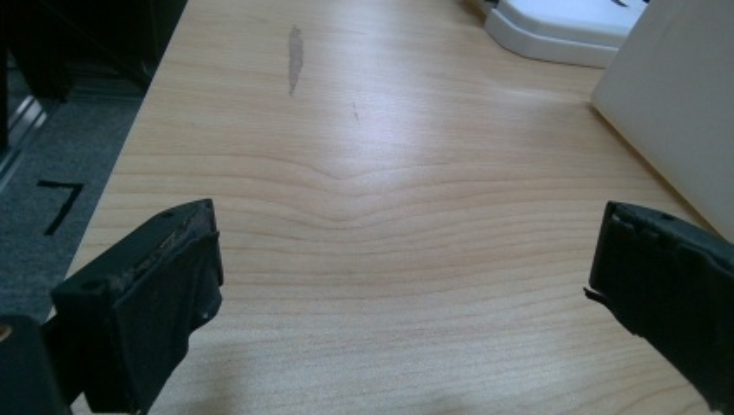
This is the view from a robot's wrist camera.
Prompt: Checking: how far is the surface at column 177, row 101 from my camera right now?
Response: 22.7cm

Prompt: Please identify which of the surface at column 681, row 57 and the surface at column 411, row 229 is nearest the camera.
Response: The surface at column 411, row 229

Prompt: What's the distance to the surface at column 521, row 40 from the camera position?
Response: 39.1cm

Prompt: What's the distance to the surface at column 319, row 57 from the camera position?
Response: 30.2cm

Prompt: Work out whether the surface at column 589, row 187 or the surface at column 452, row 348 is the more distant one.
Response: The surface at column 589, row 187

Prompt: What is the Euclidean distance between the surface at column 319, row 57 and the surface at column 521, row 40?
Response: 22.5cm

